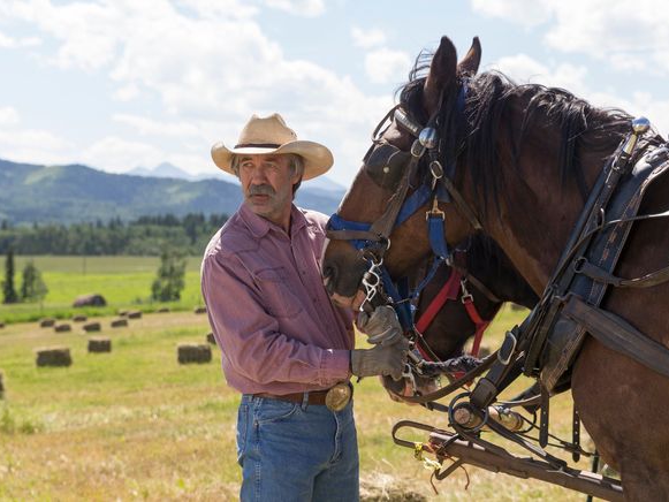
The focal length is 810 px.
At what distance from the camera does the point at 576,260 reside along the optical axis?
312 cm

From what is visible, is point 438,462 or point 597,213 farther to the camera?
point 438,462

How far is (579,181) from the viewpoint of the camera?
3285 mm

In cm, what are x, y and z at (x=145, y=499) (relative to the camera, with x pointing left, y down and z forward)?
(161, 212, 692)

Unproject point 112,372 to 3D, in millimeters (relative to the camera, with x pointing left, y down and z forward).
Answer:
(6147, 3361, 22370)

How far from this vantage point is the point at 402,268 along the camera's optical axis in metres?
3.78

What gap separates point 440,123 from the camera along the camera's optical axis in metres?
3.51

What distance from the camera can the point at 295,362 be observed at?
12.7 feet

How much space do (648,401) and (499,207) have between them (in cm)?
101

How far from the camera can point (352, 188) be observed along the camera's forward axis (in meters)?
3.79

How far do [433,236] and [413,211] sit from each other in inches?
5.7

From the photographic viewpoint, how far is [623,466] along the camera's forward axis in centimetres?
299

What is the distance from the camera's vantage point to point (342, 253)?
3.80 meters

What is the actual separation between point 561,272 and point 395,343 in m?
0.95

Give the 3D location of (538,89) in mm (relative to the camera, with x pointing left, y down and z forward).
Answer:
(-879, -698, 3535)

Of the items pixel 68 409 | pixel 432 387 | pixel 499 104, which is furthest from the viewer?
pixel 68 409

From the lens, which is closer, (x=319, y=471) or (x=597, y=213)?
(x=597, y=213)

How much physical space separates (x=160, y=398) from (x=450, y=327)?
12870mm

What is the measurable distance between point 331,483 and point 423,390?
0.69 meters

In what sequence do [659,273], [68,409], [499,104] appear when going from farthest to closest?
[68,409]
[499,104]
[659,273]

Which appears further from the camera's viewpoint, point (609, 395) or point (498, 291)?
point (498, 291)

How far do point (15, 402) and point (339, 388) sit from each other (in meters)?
14.8

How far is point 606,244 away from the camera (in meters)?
3.07
